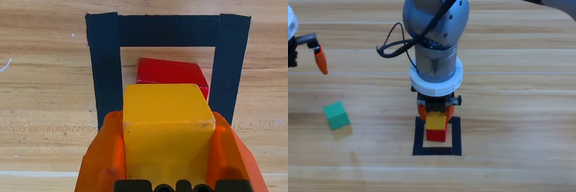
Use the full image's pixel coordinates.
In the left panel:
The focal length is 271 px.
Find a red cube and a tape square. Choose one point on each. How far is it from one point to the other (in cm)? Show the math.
Red cube: at (171, 76), depth ≈ 16.3 cm
Tape square: at (167, 31), depth ≈ 17.1 cm
Gap in the image plane ≈ 2.9 cm
Depth gap = 17.1 − 16.3 = 0.8 cm
Distance = √(gap in the image plane² + depth gap²) = √(2.9² + 0.8²) = 3.0 cm
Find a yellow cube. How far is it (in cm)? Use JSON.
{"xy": [167, 131], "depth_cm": 11.8}
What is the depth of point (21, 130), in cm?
20.9
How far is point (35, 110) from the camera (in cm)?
20.0
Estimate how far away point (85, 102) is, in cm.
19.6
